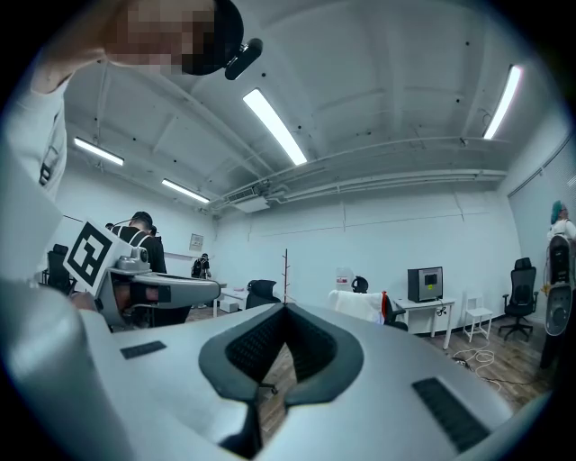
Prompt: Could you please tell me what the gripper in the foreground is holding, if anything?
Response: The gripper does not appear to be holding anything.

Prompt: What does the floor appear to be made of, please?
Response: Wood or wood-look planks.

Prompt: How far from the camera would you say the spot at <402, 163> is in m? Roughly is fine.
Response: That's 2.0 meters.

Prompt: Tell me how far into the scene the spot at <190, 257> sits, measured from the camera. Measure in m. Roughly is fine.
Response: Approximately 3.6 meters.

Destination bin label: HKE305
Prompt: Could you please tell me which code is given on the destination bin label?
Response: The destination bin label gives the code HKE305.

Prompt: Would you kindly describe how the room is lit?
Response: The room is brightly lit by long, tube-like lights on the ceiling, with a cool tint.

Prompt: In this picture, how far from the camera is the white garment seen at <357, 306> in m? Roughly is fine.
Response: I'd say 0.5 meters.

